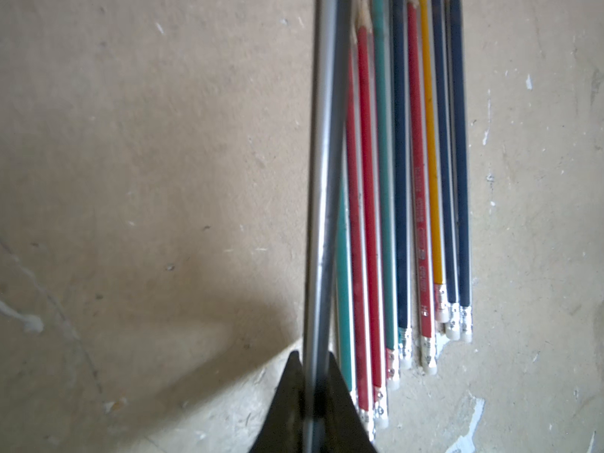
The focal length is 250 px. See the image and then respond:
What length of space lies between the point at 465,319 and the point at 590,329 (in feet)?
0.52

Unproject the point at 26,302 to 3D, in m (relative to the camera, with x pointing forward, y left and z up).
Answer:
(0.078, 0.082, -0.021)

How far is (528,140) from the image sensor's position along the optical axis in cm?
15.8

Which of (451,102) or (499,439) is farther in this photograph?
(499,439)

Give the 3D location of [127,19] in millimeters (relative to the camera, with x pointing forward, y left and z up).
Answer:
(83, 56, 63)

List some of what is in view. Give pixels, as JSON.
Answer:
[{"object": "grey-black pencil", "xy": [325, 156]}]

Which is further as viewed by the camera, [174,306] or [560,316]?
[560,316]

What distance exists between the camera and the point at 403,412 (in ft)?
0.43

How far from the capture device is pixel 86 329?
0.08 m

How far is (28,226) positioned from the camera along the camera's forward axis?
0.255 feet

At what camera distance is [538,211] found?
0.544 feet

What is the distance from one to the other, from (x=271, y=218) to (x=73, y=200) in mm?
62

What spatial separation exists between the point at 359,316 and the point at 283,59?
10.7 centimetres

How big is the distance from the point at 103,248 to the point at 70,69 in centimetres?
5.2

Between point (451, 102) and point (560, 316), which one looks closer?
point (451, 102)

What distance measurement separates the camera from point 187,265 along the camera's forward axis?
0.09m

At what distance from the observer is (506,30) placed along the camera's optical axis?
14.7cm

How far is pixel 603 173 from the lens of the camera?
0.19m
